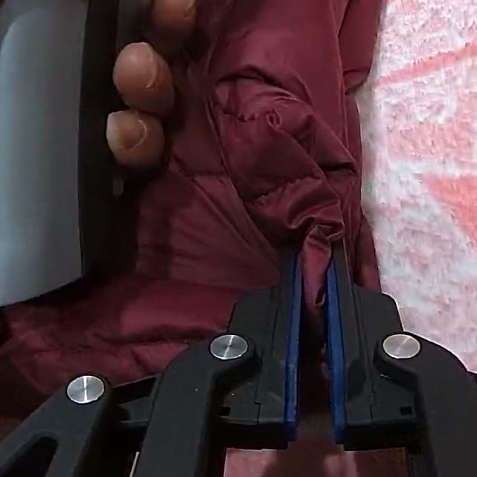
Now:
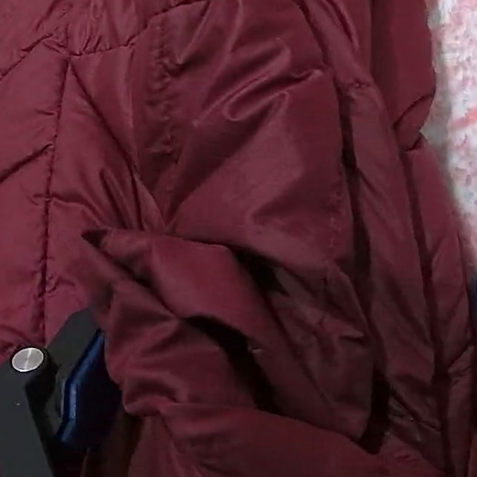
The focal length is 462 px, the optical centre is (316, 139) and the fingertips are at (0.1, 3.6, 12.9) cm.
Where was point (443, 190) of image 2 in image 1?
[355, 124]
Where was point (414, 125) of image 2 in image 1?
[350, 83]
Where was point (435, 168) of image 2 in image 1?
[353, 110]
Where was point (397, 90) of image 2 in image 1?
[345, 60]
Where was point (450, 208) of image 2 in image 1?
[357, 134]
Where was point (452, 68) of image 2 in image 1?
[377, 51]
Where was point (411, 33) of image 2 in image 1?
[362, 30]
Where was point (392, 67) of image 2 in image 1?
[345, 47]
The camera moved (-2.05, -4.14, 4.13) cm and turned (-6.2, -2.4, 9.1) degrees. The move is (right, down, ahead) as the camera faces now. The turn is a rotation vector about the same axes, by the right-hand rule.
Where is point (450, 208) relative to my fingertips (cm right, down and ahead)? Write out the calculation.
Match in image 1: (357, 134)
Lens distortion: small
Without the rotation = (357, 134) rotated by (6.2, 2.4, -9.1) degrees = (372, 76)
Parallax in y = 76 - 208 = -132 px
Pixels from centre = 76 - 139 = -63 px
Depth = (focal length * move down - pixels from centre * move ahead) / parallax = (462 * (-4.14) - (-63) * 4.13) / (-132) = (-1912.68 - (-260.19)) / (-132) = -1652.49 / (-132) = 12.5 cm
Right of the camera ~ 3.8 cm
Down from the camera ~ 1.9 cm
Offset = (right, down, depth) - fingertips = (3.8, 1.9, 12.5) - (0.1, 3.6, 12.9) = (3.7, -1.7, -0.4) cm
Between the fingers? maybe
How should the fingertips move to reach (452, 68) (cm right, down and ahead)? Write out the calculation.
Match in image 1: (377, 51)
Lens distortion: small
Without the rotation = (377, 51) rotated by (6.2, 2.4, -9.1) degrees = (379, -13)
Parallax in y = -13 - 68 = -81 px
Pixels from centre = -13 - 139 = -152 px
Depth = (focal length * move down - pixels from centre * move ahead) / parallax = (462 * (-4.14) - (-152) * 4.13) / (-81) = (-1912.68 - (-627.76)) / (-81) = -1284.92 / (-81) = 15.9 cm
Right of the camera ~ 4.8 cm
Down from the camera ~ -2.5 cm
Offset = (right, down, depth) - fingertips = (4.8, -2.5, 15.9) - (0.1, 3.6, 12.9) = (4.7, -6.1, 3.0) cm
Between the fingers? no
